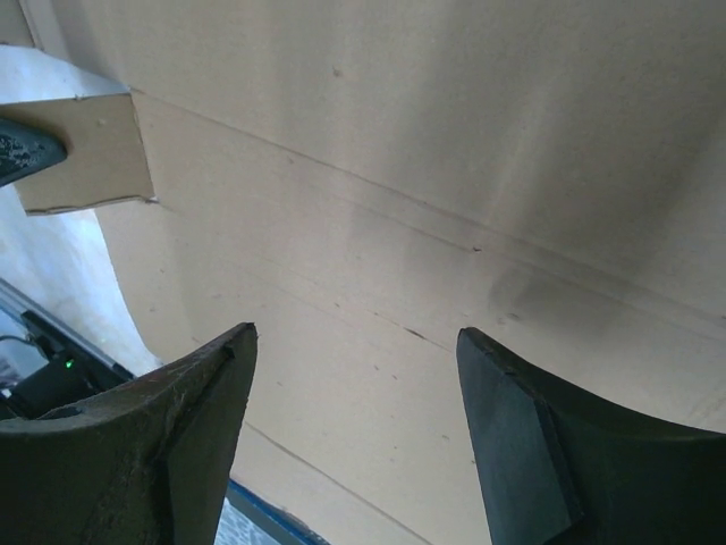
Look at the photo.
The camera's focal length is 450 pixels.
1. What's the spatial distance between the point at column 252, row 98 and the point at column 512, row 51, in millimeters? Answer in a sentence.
The point at column 512, row 51 lies at a distance from the point at column 252, row 98 of about 95 mm.
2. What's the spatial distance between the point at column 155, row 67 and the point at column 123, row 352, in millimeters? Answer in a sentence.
The point at column 123, row 352 lies at a distance from the point at column 155, row 67 of about 305 mm.
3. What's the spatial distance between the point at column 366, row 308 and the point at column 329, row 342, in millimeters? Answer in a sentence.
The point at column 329, row 342 lies at a distance from the point at column 366, row 308 of about 39 mm.
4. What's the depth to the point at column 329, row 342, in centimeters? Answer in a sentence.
The camera is separated from the point at column 329, row 342 by 22.4 cm.
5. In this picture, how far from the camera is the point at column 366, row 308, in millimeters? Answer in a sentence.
The point at column 366, row 308 lies at roughly 195 mm from the camera.
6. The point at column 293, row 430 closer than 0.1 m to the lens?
No
